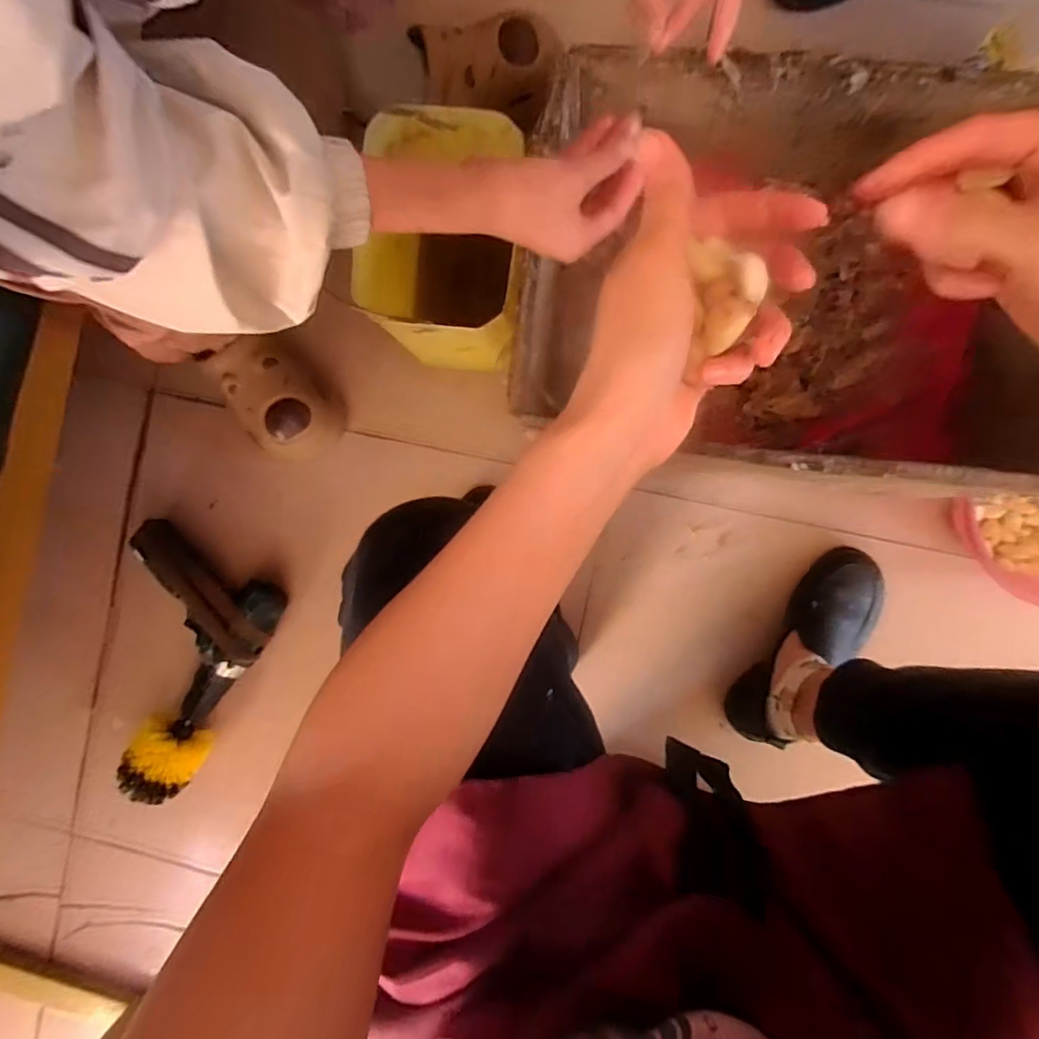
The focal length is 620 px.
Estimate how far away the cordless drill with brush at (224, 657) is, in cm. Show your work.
Opposite edges: (260, 577), (137, 802)
Real span parallel to the image plane ≈ 31.4 cm
Span in the image = √((260 − 137)² + (802 − 577)²) = 256 px
Distance = focal length × real span / span in the image = 620 × 31.4 / 256 = 76.0 cm
